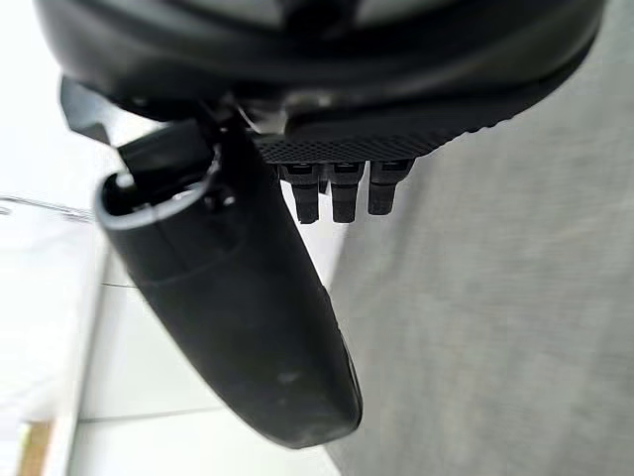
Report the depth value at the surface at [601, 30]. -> 0.59 m
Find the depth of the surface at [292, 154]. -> 0.08 m
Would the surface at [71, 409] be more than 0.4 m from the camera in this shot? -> yes
